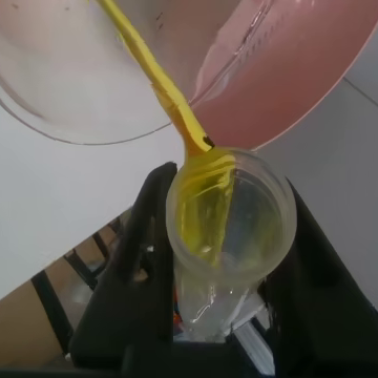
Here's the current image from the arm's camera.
Tell me if pixel x=341, y=201 is nearer to the camera than 0.8m. (Y/N)
Y

Estimate how far from the lens pixel x=66, y=62 is. (Unit: m) Tell me briefly.
Approximately 0.20m.

I want to know how far pixel x=80, y=164 is from the camera. (Unit: m) Tell me briefly.
0.27m or so.

Depth-wise, pixel x=169, y=145 or pixel x=331, y=186: which comes first? Answer in a sentence.
It's pixel x=169, y=145.

